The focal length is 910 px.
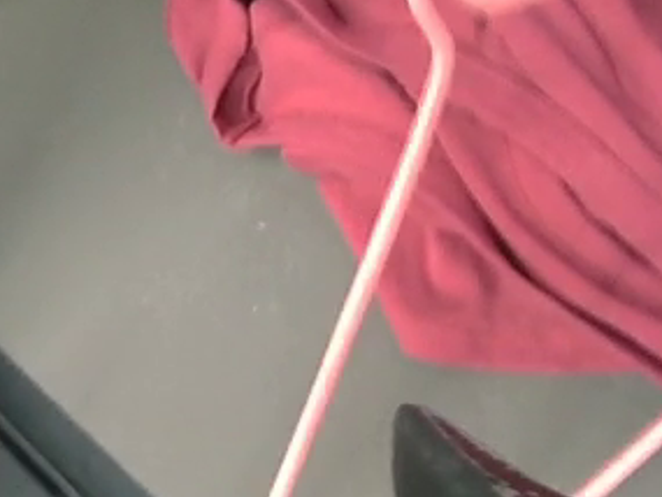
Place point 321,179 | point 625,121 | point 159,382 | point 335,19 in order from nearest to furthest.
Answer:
point 625,121 → point 335,19 → point 321,179 → point 159,382

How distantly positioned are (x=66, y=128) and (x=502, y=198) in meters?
0.248

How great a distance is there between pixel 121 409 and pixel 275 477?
0.091 metres

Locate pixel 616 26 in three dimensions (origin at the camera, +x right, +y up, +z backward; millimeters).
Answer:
(104, 82, -357)

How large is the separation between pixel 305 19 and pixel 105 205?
15.3 centimetres

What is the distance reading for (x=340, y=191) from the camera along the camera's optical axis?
41.7cm

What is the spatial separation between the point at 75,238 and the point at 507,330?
0.759 ft

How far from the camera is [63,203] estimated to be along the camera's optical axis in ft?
1.591

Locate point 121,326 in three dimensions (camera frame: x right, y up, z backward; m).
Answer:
(-0.109, -0.040, -0.464)

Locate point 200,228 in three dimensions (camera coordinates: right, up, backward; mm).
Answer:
(-66, 10, -455)

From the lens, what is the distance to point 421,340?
40.2 cm

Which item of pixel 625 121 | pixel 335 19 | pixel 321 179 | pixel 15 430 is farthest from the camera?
pixel 15 430

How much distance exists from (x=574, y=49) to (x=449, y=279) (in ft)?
0.350

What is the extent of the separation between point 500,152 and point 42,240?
25.4cm

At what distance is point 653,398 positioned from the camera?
37.8cm

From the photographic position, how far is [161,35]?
0.476 metres

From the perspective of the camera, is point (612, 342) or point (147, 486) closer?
point (612, 342)

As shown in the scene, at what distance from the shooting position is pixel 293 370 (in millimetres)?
430

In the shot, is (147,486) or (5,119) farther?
(5,119)

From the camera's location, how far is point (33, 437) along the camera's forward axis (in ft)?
1.590

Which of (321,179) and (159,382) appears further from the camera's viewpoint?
(159,382)

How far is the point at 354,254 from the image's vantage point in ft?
1.402

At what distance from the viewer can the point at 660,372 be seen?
1.177 ft
